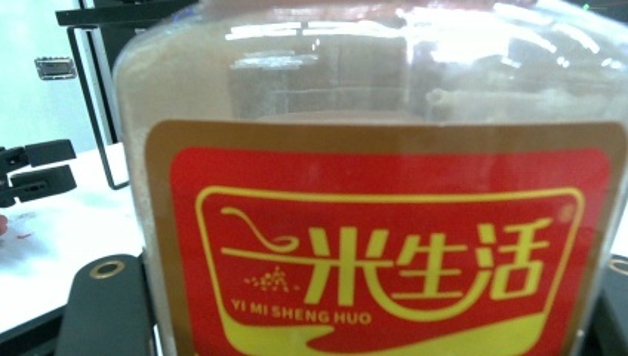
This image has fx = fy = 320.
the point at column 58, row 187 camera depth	27.9 cm.
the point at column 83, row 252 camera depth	30.5 cm.
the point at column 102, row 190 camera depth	43.3 cm.
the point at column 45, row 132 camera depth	158.2 cm.
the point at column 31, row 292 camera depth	25.6 cm.
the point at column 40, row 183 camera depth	26.9 cm.
